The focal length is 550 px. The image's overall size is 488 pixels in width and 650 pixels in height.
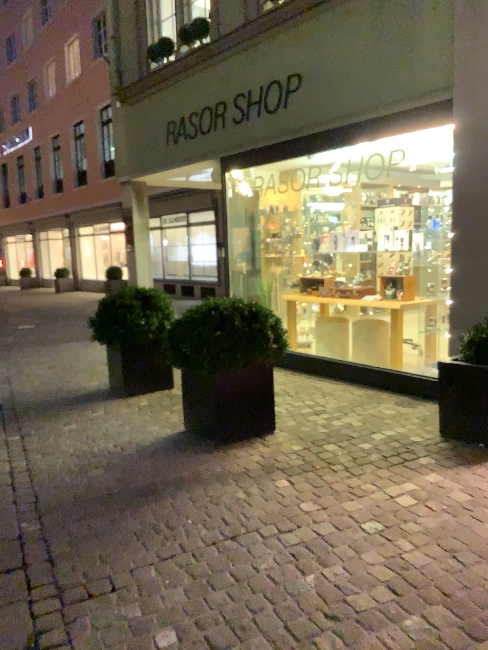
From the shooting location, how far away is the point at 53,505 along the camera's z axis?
291 cm

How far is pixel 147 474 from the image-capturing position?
3.24 m

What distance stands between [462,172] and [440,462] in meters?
2.13

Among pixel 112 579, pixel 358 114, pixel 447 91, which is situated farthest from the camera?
pixel 358 114

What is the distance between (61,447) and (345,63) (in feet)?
12.8

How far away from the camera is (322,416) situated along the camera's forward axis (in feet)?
13.6

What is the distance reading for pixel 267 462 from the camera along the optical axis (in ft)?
10.9

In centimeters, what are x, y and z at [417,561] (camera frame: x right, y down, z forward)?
(71, 99, 221)

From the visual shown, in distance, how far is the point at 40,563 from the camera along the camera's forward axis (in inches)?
92.7

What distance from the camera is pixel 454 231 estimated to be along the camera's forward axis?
407cm

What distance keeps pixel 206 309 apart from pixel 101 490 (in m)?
1.31

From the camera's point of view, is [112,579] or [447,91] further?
[447,91]

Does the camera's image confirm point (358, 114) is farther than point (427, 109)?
Yes

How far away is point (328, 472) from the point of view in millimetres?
3119

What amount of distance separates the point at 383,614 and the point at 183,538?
963mm

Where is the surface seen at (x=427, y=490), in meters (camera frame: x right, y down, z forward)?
(0.95, 0.89, 2.82)

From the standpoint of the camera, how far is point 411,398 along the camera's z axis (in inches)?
175

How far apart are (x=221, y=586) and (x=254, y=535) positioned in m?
0.39

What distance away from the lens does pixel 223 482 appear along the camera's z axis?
306 centimetres

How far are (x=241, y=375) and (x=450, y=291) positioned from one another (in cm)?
176

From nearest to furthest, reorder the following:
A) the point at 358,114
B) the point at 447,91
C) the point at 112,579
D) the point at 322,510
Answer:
the point at 112,579 → the point at 322,510 → the point at 447,91 → the point at 358,114

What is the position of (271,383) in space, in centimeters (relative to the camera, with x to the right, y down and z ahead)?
(26, 60, 498)

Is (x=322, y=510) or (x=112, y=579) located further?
(x=322, y=510)
